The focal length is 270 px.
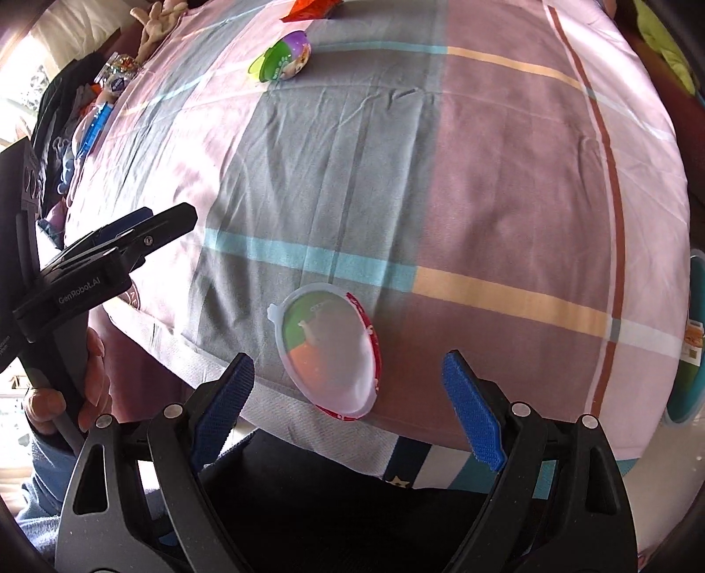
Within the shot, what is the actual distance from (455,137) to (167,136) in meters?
0.305

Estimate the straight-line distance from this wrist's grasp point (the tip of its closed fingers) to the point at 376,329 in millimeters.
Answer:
25

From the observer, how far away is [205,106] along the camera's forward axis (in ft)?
0.716

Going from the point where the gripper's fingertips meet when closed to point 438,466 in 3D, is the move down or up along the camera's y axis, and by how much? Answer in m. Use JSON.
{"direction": "down", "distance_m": 0.074}

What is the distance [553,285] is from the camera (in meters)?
0.122

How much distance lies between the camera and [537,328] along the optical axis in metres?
0.122

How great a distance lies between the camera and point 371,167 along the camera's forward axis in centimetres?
15.9

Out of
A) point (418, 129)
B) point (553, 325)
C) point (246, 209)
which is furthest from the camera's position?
point (246, 209)

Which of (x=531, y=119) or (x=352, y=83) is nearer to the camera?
(x=531, y=119)

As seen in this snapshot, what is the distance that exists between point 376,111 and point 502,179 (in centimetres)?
9.9

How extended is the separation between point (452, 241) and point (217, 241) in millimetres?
160

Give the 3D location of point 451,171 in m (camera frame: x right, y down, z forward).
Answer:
(0.063, -0.069, 0.146)

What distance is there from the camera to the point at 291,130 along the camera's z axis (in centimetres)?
18.0

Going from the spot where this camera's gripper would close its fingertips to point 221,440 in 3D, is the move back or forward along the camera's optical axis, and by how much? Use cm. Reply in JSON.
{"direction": "back", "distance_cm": 5.5}

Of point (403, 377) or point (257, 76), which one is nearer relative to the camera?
point (403, 377)

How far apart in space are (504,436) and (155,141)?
1.327 ft

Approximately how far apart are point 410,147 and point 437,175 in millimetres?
27

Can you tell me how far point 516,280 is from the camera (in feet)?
0.423

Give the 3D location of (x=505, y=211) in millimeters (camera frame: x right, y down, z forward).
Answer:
(91, -43, 134)

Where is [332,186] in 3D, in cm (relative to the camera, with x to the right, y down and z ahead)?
(-1.0, -6.2, 16.4)

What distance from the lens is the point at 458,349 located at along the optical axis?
133 mm

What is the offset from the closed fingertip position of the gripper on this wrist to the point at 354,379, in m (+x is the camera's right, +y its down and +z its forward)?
(0.002, 0.011, 0.002)

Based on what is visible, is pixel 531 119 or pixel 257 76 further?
pixel 257 76

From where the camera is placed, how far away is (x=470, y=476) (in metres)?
0.128

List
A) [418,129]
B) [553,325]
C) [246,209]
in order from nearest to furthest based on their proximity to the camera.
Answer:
[553,325], [418,129], [246,209]

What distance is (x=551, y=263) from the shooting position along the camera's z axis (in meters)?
0.123

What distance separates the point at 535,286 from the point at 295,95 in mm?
226
